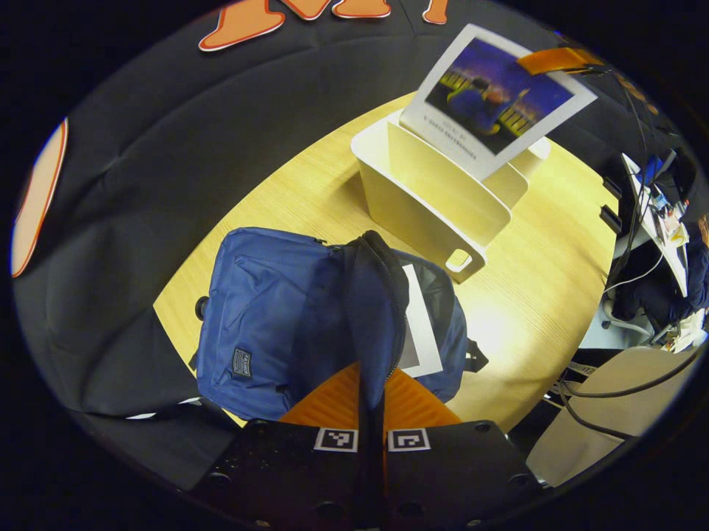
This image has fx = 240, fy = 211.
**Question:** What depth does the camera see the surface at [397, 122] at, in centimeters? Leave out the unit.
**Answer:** 29.6

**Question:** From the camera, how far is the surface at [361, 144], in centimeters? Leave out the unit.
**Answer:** 28.5

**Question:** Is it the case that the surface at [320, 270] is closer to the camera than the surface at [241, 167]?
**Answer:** yes

